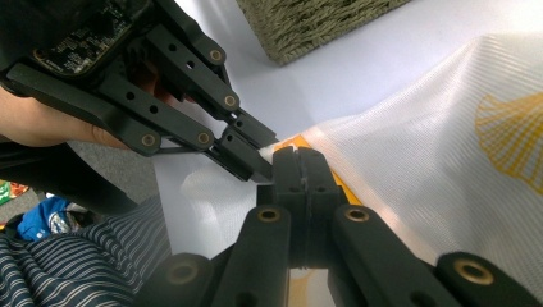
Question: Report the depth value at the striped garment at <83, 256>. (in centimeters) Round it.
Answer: 26 centimeters

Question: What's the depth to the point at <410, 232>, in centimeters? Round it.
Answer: 14 centimeters

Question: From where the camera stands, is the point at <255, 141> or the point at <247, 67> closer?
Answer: the point at <255, 141>

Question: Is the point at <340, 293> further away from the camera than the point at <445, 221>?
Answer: no

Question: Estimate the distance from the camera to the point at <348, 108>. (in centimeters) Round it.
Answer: 18 centimeters

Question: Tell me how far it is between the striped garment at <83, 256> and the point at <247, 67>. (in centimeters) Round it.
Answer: 23 centimeters

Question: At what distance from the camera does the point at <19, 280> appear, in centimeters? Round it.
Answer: 21 centimeters

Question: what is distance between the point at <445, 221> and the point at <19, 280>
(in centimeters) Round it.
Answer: 30 centimeters

